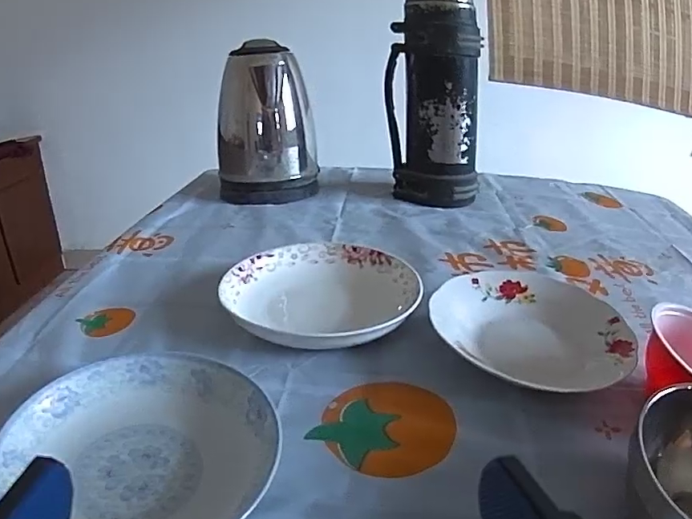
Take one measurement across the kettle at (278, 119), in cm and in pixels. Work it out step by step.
Physical size ~ 14.6 cm
Endpoints: (216, 125), (312, 117)
Apparent size = sqrt((312 - 216)**2 + (125 - 117)**2) = 96 px
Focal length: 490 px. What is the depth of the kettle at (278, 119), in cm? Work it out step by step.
Depth = focal length * physical size / apparent size = 490 * 14.6 / 96 = 74.5 cm
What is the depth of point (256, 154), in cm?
70.3
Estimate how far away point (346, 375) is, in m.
0.354
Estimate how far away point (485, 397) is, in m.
0.320
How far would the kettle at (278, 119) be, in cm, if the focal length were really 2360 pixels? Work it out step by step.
Depth = focal length * physical size / apparent size = 2360 * 14.6 / 96 = 358.9 cm
